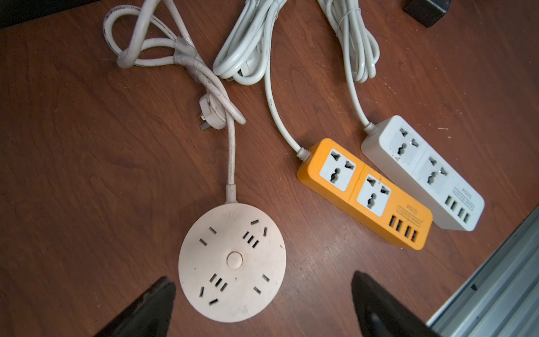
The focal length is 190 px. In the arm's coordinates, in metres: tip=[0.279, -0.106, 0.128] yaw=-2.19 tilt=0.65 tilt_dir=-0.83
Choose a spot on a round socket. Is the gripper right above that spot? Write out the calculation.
Round socket: pixel (232, 263)
Spot straight below the gripper: (251, 243)
Error right in the picture ≈ -0.018 m
Error up in the picture ≈ -0.014 m
Picture right, in the arm's axes = (cos(yaw), sin(yaw)) = (cos(-2.19), sin(-2.19)) = (-0.580, -0.814)
Picture up, in the arm's axes = (-sin(yaw), cos(yaw)) = (0.814, -0.580)
Move = error right × picture right + error up × picture up = -0.018 × (-0.580, -0.814) + (-0.014) × (0.814, -0.580) = (-0.001, 0.023) m
Target = tip + move = (0.279, -0.106) + (-0.001, 0.023) = (0.278, -0.083) m
Length of the move = √((-0.001)² + 0.023²) = 0.023 m
Lined up (within 0.02 m)? 0.023 ≥ 0.02, so no
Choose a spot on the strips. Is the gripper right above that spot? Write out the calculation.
Strips: pixel (364, 192)
Spot straight below the gripper: (251, 243)
Error right in the picture ≈ 0.123 m
Error up in the picture ≈ 0.046 m
Picture right, in the arm's axes = (cos(yaw), sin(yaw)) = (cos(-2.19), sin(-2.19)) = (-0.580, -0.814)
Picture up, in the arm's axes = (-sin(yaw), cos(yaw)) = (0.814, -0.580)
Move = error right × picture right + error up × picture up = 0.123 × (-0.580, -0.814) + 0.046 × (0.814, -0.580) = (-0.034, -0.127) m
Target = tip + move = (0.279, -0.106) + (-0.034, -0.127) = (0.245, -0.233) m
Length of the move = √((-0.034)² + (-0.127)²) = 0.131 m
Lined up (within 0.02 m)? 0.131 ≥ 0.02, so no
